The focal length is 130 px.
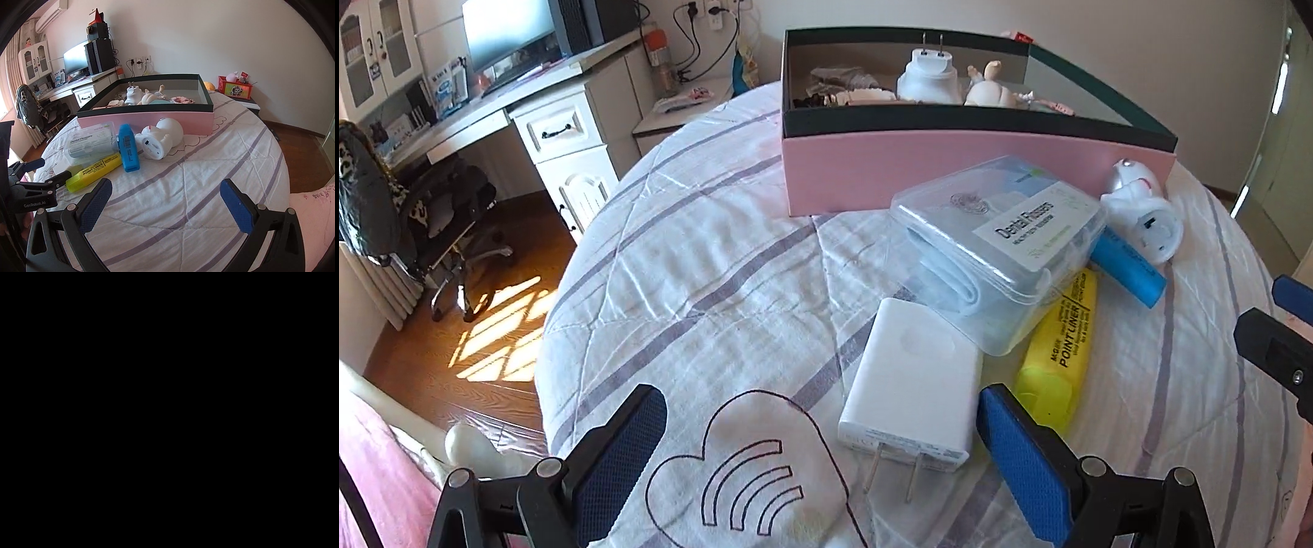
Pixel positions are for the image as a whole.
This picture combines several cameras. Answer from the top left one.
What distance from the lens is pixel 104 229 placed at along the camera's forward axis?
111 millimetres

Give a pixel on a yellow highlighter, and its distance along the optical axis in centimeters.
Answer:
(94, 170), 16.6 centimeters

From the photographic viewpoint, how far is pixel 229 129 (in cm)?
22.8

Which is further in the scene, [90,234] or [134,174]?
[134,174]

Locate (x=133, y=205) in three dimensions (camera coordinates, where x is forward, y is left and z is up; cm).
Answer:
(13.7, 3.7, -7.4)

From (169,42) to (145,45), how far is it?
9.80 inches

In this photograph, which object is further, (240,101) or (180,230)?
(240,101)

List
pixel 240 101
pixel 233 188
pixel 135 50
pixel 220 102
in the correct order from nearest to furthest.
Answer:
1. pixel 233 188
2. pixel 220 102
3. pixel 240 101
4. pixel 135 50

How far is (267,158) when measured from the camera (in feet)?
0.53

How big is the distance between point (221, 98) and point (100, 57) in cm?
121.9

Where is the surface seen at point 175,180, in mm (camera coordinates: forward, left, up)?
(161, -13, -48)

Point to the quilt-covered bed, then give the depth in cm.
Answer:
(209, 188), 14.5 cm

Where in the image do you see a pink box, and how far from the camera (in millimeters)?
(147, 120), 220 millimeters

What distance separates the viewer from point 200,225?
0.370ft

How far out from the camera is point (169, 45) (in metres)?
1.04

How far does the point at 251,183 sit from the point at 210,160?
0.229ft

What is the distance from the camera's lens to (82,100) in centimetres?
103.0

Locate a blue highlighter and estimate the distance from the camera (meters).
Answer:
(128, 147), 0.180 meters

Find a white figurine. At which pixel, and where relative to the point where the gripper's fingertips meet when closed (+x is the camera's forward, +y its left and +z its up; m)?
(161, 140), offset (0.034, 0.006, 0.040)

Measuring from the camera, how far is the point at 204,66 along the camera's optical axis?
113.3 cm

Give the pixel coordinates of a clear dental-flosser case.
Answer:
[90, 142]

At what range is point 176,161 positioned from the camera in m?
0.18

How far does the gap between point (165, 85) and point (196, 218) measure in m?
0.39
